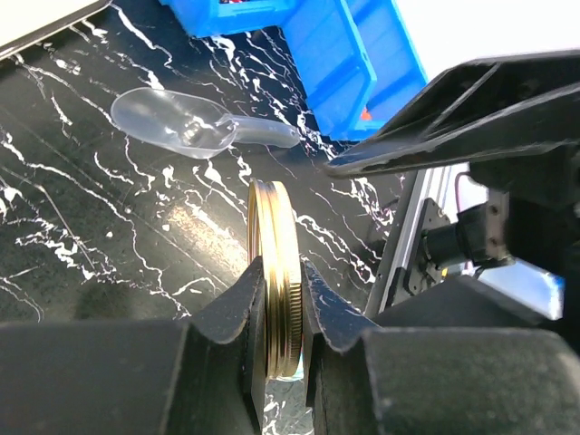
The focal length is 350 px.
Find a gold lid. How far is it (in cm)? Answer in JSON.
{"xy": [273, 239], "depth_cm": 12.6}
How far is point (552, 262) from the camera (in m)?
0.172
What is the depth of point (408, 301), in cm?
19.5
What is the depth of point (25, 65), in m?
0.296
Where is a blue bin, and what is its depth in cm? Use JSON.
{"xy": [369, 72], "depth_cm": 42.0}
